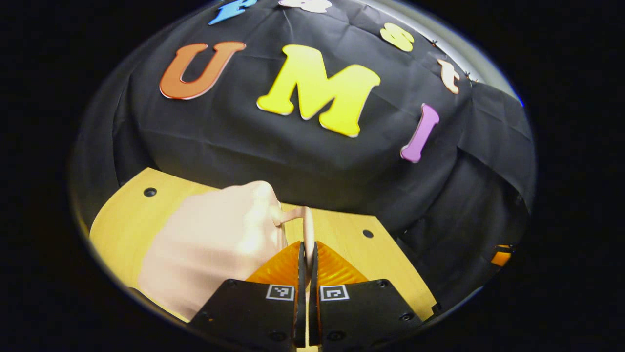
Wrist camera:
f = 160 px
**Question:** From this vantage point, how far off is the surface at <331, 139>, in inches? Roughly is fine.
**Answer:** About 18 inches

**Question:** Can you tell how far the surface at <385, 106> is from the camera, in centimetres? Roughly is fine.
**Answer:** About 43 centimetres

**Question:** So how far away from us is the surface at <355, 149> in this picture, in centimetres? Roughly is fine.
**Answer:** About 50 centimetres

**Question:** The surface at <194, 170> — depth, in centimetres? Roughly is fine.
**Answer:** About 42 centimetres

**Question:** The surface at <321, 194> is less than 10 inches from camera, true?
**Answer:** No

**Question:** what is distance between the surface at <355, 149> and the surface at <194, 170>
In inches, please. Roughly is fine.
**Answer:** About 22 inches

